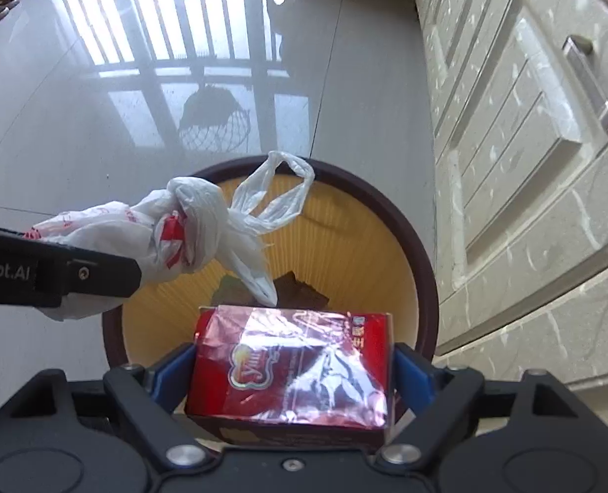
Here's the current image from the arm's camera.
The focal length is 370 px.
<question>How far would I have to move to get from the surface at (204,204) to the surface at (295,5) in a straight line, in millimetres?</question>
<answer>approximately 949 mm</answer>
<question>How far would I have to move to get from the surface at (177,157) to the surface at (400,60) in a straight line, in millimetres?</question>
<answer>approximately 549 mm</answer>
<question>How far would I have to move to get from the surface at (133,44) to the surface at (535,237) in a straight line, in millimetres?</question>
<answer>approximately 1010 mm</answer>
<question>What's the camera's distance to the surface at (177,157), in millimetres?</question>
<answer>approximately 628 mm</answer>
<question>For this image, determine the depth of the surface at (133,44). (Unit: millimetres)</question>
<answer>approximately 809 mm</answer>
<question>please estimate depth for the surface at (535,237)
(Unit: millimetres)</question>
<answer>approximately 231 mm</answer>
